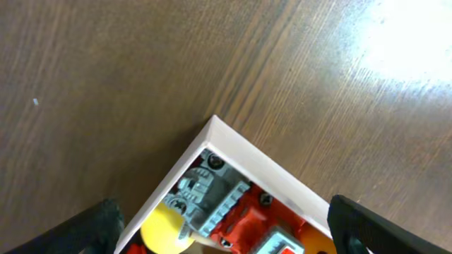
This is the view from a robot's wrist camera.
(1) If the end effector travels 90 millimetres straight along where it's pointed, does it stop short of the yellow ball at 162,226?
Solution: no
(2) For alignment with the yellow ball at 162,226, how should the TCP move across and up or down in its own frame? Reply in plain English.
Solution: The sideways and vertical offset from the gripper's axis to the yellow ball at 162,226 is 0.054 metres to the left and 0.088 metres down.
